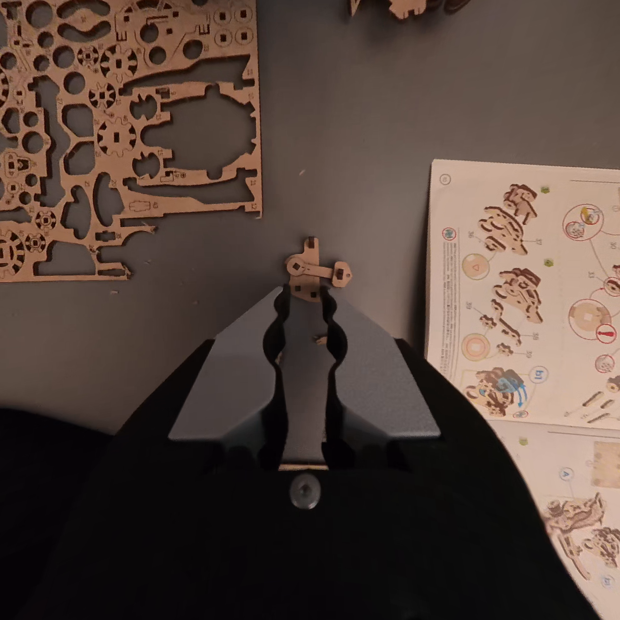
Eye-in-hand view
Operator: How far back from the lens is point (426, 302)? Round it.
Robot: about 16 centimeters
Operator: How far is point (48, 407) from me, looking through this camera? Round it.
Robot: about 16 centimeters
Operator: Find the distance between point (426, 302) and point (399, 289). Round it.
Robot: about 2 centimeters
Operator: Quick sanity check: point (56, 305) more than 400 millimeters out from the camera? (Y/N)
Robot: N
